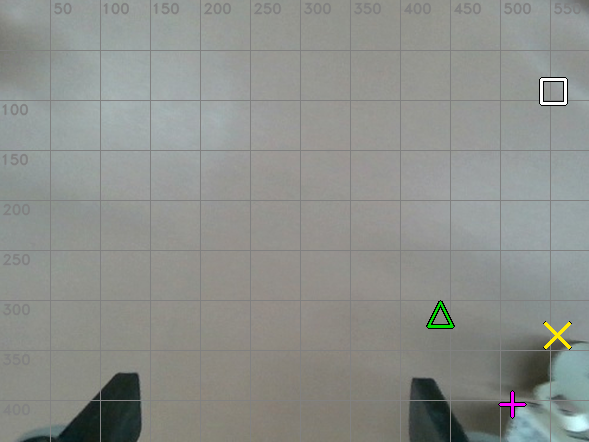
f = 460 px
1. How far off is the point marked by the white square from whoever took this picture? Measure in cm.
52.6 centimetres
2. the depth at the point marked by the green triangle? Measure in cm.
55.2 centimetres
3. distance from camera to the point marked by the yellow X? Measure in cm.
55.1 centimetres
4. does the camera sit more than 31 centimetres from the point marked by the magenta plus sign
Yep
